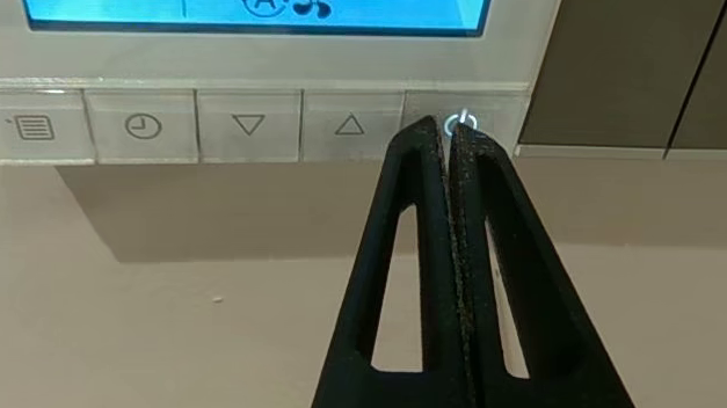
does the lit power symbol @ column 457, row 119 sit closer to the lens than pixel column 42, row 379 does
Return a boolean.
True

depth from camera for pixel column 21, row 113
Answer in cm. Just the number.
11.2

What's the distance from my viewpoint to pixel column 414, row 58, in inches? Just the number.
4.4

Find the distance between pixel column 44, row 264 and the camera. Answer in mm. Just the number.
160

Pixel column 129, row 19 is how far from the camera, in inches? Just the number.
4.1

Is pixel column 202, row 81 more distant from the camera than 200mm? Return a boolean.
False

